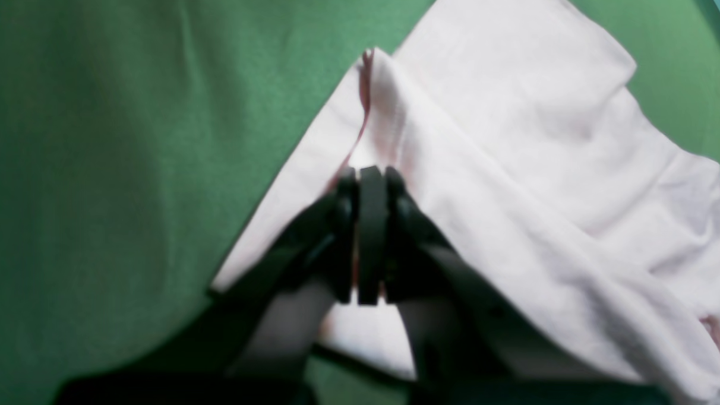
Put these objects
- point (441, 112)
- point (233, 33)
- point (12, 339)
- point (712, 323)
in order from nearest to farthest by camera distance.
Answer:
1. point (12, 339)
2. point (233, 33)
3. point (441, 112)
4. point (712, 323)

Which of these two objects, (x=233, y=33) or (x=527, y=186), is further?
(x=527, y=186)

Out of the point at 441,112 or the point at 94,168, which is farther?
the point at 441,112

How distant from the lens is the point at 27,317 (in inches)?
4.47

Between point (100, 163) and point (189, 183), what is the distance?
0.106 ft

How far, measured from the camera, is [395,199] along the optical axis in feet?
0.335

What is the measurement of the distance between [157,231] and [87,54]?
2.94 inches

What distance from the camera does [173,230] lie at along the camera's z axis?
0.434 feet

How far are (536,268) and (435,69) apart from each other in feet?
0.434

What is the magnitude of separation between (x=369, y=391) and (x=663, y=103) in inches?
12.90

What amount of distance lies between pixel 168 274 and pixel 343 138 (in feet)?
0.321

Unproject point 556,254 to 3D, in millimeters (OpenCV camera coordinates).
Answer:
(120, 32, 194)

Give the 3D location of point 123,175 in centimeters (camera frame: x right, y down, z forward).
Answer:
(-9.4, -1.1, 12.8)

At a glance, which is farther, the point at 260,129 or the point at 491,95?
the point at 491,95

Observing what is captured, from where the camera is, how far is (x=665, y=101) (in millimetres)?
269

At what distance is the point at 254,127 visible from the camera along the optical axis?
5.81 inches

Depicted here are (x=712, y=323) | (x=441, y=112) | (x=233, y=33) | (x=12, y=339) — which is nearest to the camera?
(x=12, y=339)

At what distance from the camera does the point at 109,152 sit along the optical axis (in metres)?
0.127

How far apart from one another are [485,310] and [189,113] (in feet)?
0.448

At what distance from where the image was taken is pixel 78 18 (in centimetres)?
12.7

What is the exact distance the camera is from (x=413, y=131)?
0.540ft

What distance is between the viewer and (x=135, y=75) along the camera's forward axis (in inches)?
5.21

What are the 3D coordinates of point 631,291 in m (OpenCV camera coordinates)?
(0.179, 0.059, 0.207)
